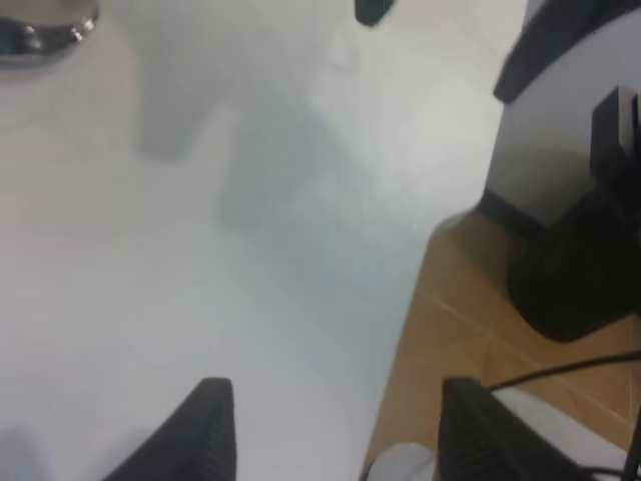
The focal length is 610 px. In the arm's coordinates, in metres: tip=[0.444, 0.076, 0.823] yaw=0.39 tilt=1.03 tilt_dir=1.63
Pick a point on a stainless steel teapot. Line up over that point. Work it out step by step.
Stainless steel teapot: pixel (38, 29)
Going straight down, the gripper lands: below the image
Error right in the image ≈ -0.081 m
Error up in the image ≈ 0.168 m
Image right, in the arm's axes = (cos(yaw), sin(yaw)) = (cos(0.39), sin(0.39)) = (0.925, 0.380)
Image up, in the arm's axes = (-sin(yaw), cos(yaw)) = (-0.380, 0.925)
Move = error right · image right + error up · image up = -0.081 · (0.925, 0.380) + 0.168 · (-0.380, 0.925) = (-0.139, 0.125) m
New position = tip + move = (0.444, 0.076) + (-0.139, 0.125) = (0.305, 0.201) m
Distance to move = √((-0.139)² + 0.125²) = 0.187 m
Lined up to begin with (within 0.02 m)? 0.187 ≥ 0.02, so no
